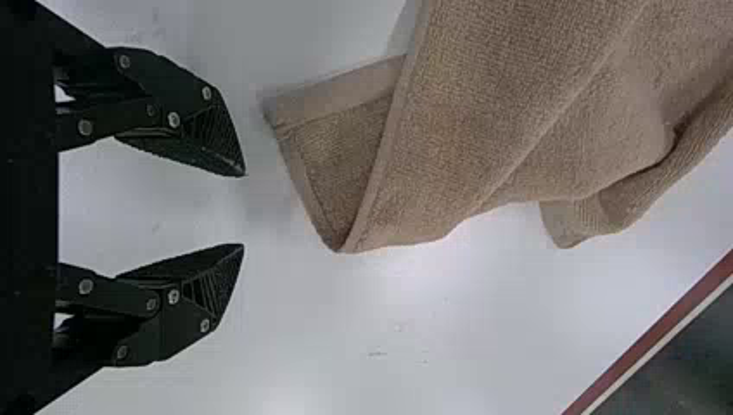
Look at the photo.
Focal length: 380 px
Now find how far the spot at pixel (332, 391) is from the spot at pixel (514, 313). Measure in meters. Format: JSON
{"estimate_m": 0.173}
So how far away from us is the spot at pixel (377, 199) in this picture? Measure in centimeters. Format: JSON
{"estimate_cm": 19.2}
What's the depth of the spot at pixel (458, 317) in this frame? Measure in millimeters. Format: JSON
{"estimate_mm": 314}
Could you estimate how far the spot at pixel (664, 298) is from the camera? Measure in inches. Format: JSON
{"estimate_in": 15.6}
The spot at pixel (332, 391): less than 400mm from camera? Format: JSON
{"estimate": true}
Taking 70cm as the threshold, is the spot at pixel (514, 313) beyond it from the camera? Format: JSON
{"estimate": false}
